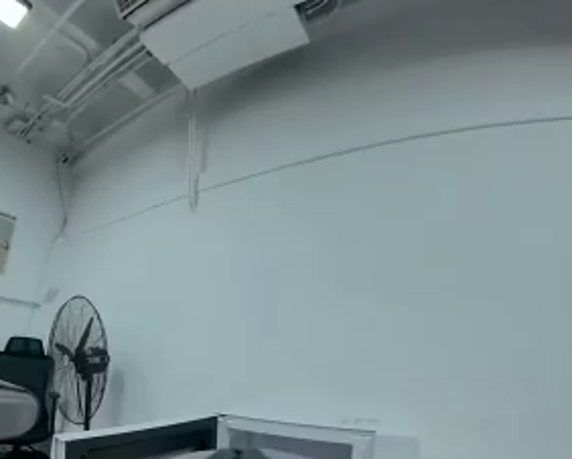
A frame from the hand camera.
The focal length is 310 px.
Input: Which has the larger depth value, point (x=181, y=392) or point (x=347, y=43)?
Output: point (x=347, y=43)
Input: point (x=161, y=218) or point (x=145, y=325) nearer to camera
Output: point (x=145, y=325)
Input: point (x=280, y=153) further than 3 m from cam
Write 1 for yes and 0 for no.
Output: 0
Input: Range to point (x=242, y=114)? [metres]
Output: 1.92
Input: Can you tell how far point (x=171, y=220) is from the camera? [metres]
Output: 1.83
